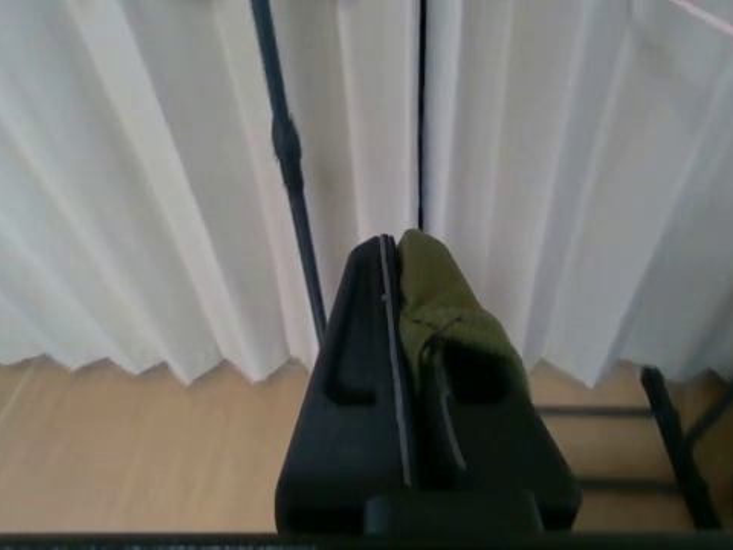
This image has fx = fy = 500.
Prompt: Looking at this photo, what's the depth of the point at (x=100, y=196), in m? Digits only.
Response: 0.878

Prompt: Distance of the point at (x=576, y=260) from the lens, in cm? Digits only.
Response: 98.8

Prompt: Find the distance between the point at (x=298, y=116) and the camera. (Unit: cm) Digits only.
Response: 75.6

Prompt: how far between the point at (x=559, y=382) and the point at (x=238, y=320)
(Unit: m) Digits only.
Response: 0.803

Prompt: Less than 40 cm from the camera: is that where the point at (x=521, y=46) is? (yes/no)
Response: no

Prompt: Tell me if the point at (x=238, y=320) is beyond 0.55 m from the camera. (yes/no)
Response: yes

